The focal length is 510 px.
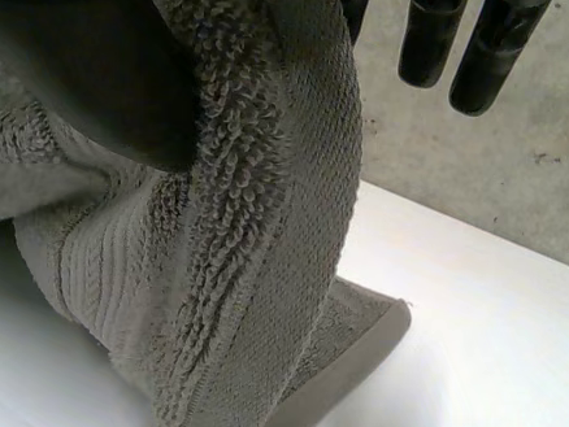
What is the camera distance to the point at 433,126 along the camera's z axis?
0.638m

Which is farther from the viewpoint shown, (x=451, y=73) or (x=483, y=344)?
(x=451, y=73)

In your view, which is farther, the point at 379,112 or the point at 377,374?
the point at 379,112

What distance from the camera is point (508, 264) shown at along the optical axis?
58.2 centimetres

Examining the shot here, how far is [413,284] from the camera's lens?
503 millimetres

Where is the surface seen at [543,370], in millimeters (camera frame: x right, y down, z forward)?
(220, 133, 435)

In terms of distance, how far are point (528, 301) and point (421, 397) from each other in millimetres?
214

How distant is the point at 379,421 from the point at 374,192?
1.194ft

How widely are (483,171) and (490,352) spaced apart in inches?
10.31

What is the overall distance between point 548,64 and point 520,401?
375 mm

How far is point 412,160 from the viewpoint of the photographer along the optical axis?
658mm

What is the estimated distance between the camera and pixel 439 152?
64.3 cm

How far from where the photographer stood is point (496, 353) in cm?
44.1

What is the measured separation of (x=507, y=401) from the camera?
1.293 feet

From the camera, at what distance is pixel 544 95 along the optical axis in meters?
0.583

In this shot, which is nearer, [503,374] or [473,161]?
[503,374]

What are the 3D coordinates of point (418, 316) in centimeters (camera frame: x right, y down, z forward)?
(12.0, 9.2, 46.0)

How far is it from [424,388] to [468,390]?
0.039m

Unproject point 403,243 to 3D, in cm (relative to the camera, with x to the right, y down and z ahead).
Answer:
(13.0, 3.3, 56.7)

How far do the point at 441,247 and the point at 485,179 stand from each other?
0.382 feet

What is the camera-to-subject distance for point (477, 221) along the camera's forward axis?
2.119 feet
